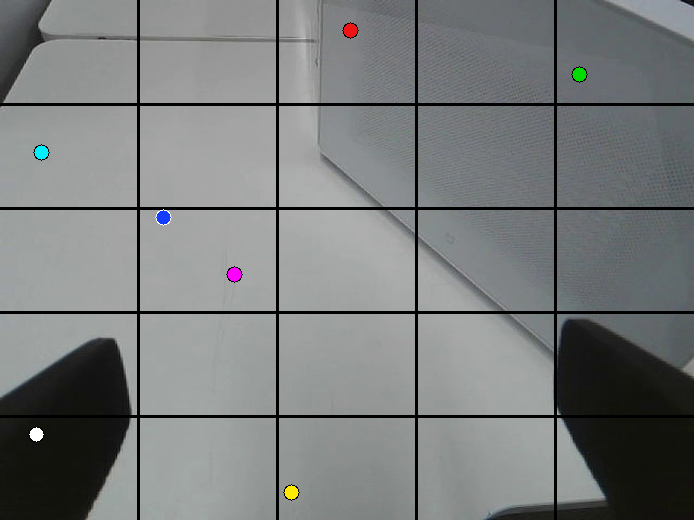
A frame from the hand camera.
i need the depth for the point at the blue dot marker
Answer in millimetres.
Approximately 489 mm

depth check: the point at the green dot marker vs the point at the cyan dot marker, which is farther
The point at the cyan dot marker

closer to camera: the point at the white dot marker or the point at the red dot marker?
The point at the white dot marker

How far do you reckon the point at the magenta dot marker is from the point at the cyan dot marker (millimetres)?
Approximately 260 mm

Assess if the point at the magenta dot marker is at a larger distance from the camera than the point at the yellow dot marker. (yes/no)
Yes

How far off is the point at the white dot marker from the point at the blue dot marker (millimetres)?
Approximately 420 mm

